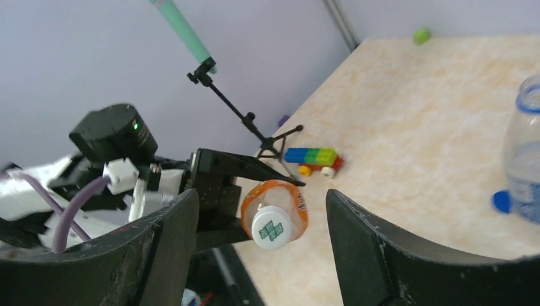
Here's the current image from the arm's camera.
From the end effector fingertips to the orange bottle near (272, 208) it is 6.0 centimetres.
